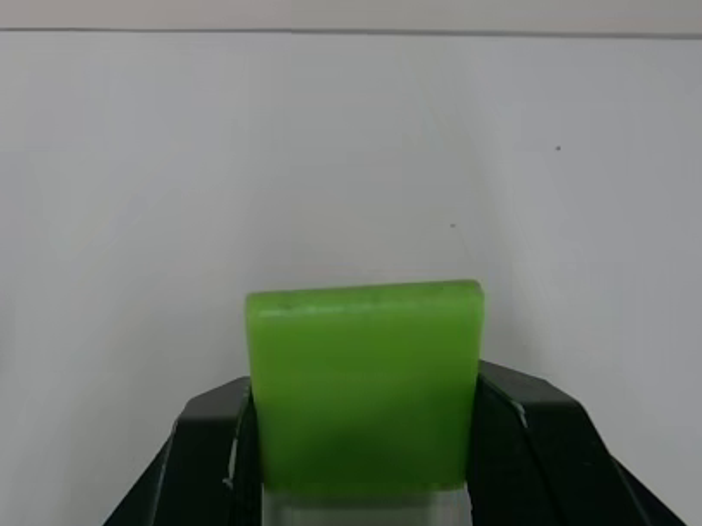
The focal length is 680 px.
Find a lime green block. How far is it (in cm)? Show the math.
Pixel: (363, 371)
Endpoints: (254, 398), (475, 385)
Size in pixels = √((475 − 254)² + (398 − 385)²) = 221 px
Actual size ≈ 2.8 cm
Distance from the camera = focal length × actual size ÷ size in pixels = 680 × 2.8 ÷ 221 = 8.6 cm
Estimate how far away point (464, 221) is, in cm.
14.3
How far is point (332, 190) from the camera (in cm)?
14.7
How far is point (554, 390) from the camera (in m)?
0.079
